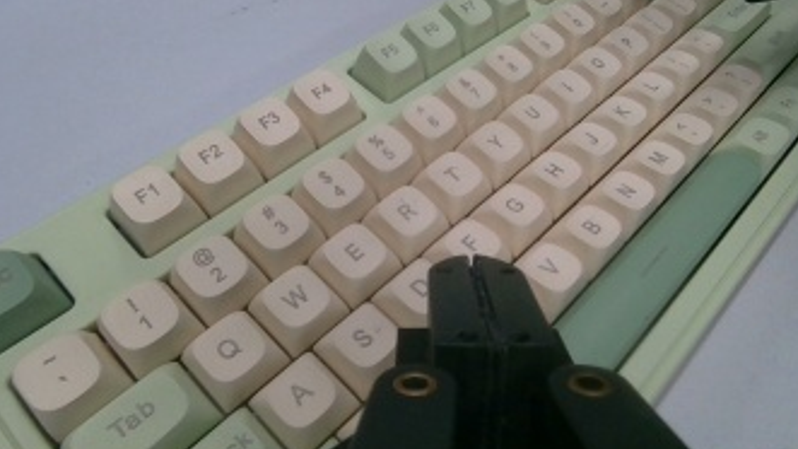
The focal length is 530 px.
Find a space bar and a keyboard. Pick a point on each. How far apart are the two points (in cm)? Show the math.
Space bar: at (615, 312), depth ≈ 13.1 cm
Keyboard: at (587, 131), depth ≈ 16.3 cm
Difference in the image plane ≈ 5.4 cm
Depth difference = 16.3 - 13.1 = 3.2 cm
Distance = √(difference in the image plane² + depth difference²) = √(5.4² + 3.2²) = 6.3 cm
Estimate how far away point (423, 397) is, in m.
0.07
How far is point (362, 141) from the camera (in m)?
0.15
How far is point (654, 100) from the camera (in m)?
0.17
